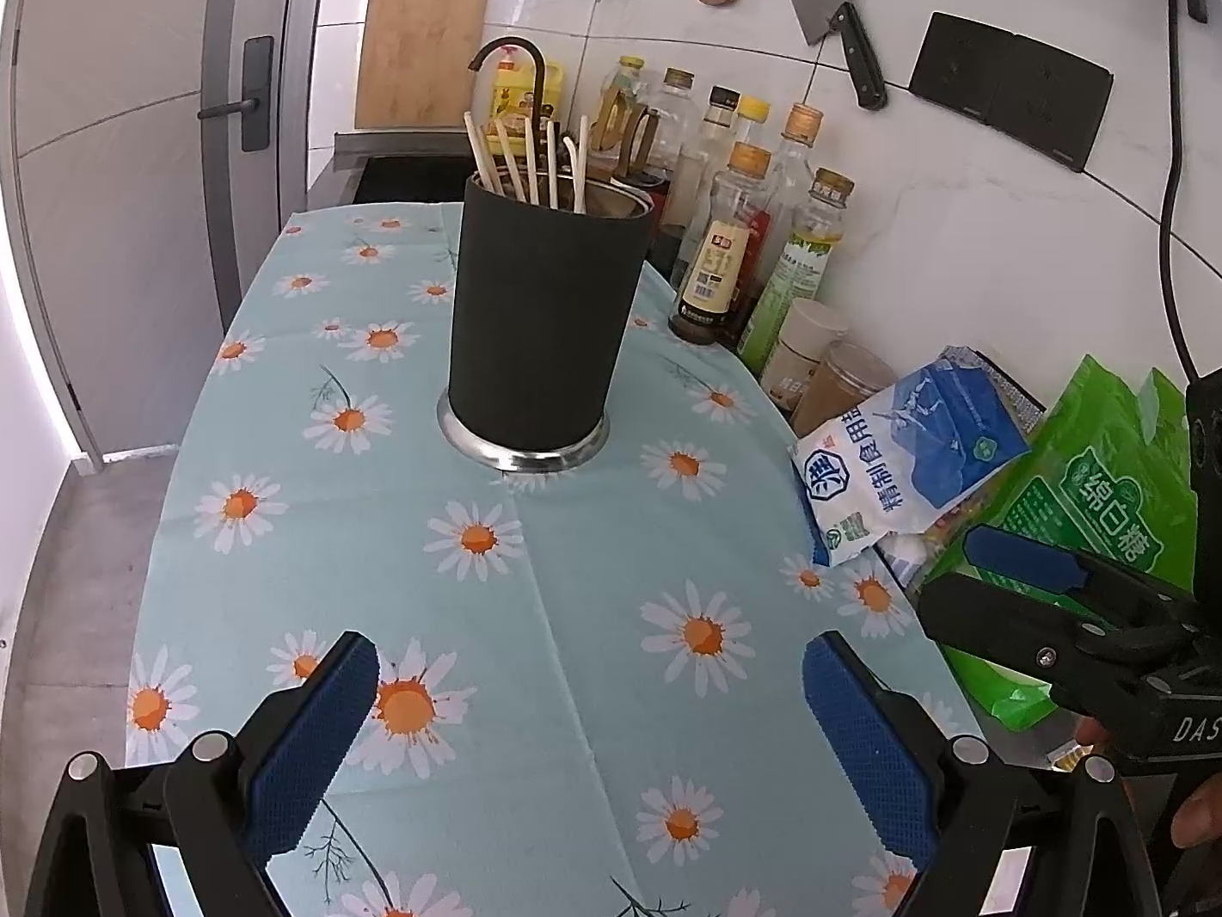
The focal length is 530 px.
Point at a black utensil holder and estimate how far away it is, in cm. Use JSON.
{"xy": [544, 319], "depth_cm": 26.8}
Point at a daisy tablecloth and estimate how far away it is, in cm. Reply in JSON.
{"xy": [575, 594], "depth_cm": 27.9}
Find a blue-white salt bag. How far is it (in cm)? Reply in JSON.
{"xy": [910, 457], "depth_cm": 32.1}
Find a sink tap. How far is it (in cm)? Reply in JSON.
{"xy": [539, 83], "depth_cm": 82.1}
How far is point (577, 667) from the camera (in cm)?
24.9
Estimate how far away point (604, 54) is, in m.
0.81
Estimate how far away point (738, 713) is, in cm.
24.7
